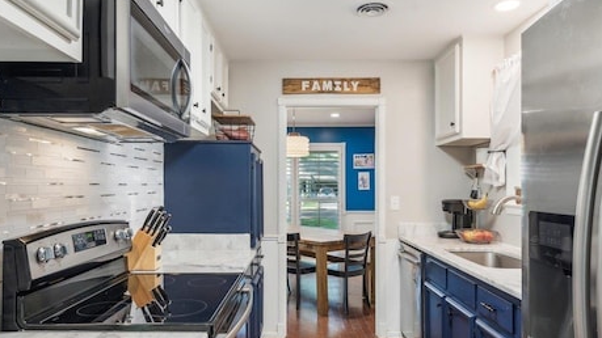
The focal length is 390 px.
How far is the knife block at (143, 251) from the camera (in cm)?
188.7
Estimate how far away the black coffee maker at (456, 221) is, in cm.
325.0
